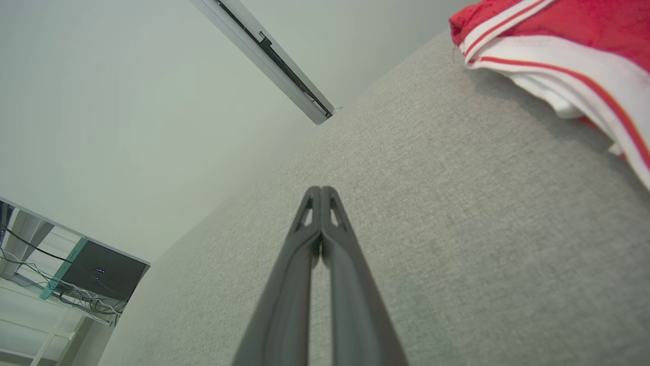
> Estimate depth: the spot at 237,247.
32.8 centimetres
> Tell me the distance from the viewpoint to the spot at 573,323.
9.5 centimetres
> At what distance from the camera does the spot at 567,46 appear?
12.3 centimetres
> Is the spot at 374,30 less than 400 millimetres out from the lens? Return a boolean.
false
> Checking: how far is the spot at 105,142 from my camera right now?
69.5 centimetres
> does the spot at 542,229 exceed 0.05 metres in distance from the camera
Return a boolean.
true
